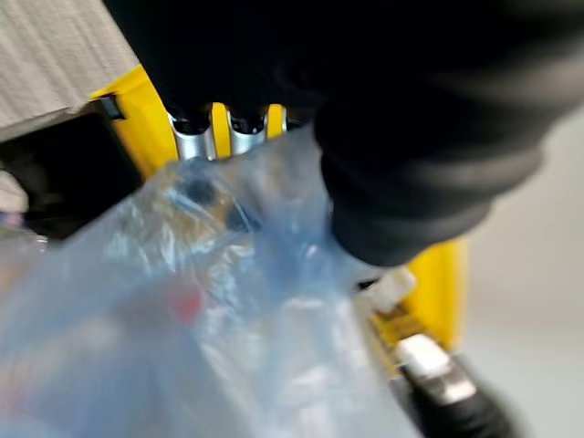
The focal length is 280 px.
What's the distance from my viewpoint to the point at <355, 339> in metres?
0.096

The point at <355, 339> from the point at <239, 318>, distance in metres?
0.039

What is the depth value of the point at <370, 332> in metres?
0.118

